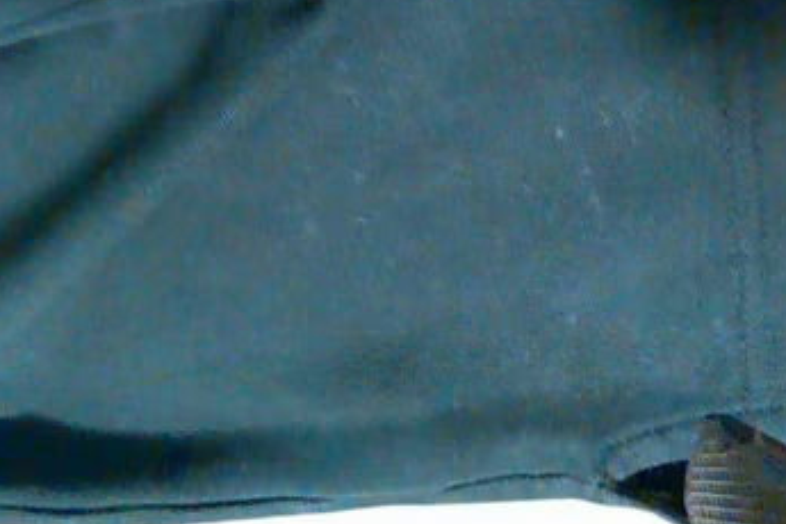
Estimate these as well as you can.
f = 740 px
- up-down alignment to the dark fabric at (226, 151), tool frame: 0.7 in up.
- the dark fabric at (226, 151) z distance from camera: 6.1 in.
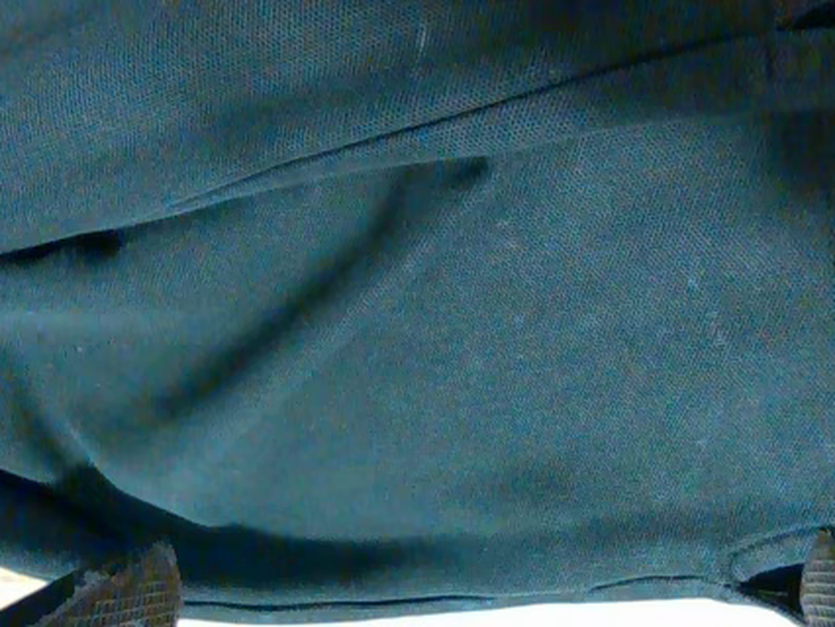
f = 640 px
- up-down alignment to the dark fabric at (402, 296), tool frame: 0.7 in up.
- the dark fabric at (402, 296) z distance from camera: 6.1 in.
